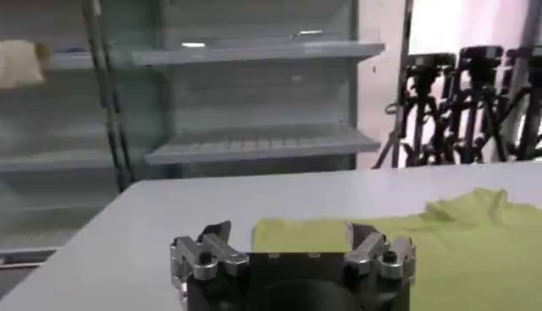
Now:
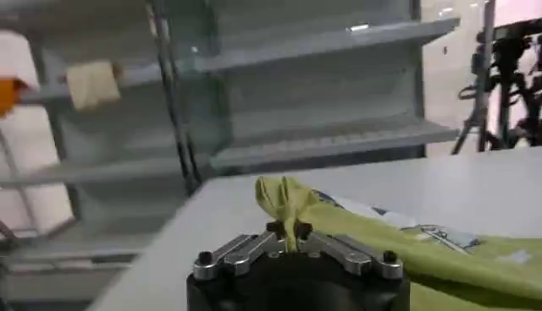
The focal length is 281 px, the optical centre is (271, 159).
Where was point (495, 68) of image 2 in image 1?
[414, 90]
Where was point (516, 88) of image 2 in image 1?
[428, 109]
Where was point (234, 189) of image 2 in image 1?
[157, 192]
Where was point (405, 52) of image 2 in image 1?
[342, 65]
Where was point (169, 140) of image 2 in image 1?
[101, 132]
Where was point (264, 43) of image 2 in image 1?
[211, 41]
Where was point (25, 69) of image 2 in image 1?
out of view
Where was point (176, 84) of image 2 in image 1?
[110, 75]
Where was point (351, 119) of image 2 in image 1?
[291, 123]
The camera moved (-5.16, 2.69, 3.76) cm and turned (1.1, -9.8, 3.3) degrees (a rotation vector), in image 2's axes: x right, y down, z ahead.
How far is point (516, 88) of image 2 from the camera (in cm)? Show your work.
Match in image 1: (428, 109)
Lens distortion: small
Corrected for the turn = (428, 109) rotated by (-1.1, 9.8, -3.3) degrees = (494, 97)
Disparity in x = 494 - 516 = -22 px
Pixels from centre = 494 - 271 = 223 px
Depth = (focal length · move right - pixels from centre · move ahead) / disparity = (281 · (-5.16) - 223 · 3.76) / (-22) = (-1449.96 - 838.48) / (-22) = -2288.44 / (-22) = 104.0 cm
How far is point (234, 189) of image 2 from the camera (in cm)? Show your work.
Match in image 1: (157, 192)
Lens distortion: small
Corrected for the turn = (157, 192) rotated by (-1.1, 9.8, -3.3) degrees = (212, 201)
Disparity in x = 212 - 234 = -22 px
Pixels from centre = 212 - 271 = -59 px
Depth = (focal length · move right - pixels from centre · move ahead) / disparity = (281 · (-5.16) - (-59) · 3.76) / (-22) = (-1449.96 - (-221.84)) / (-22) = -1228.12 / (-22) = 55.8 cm
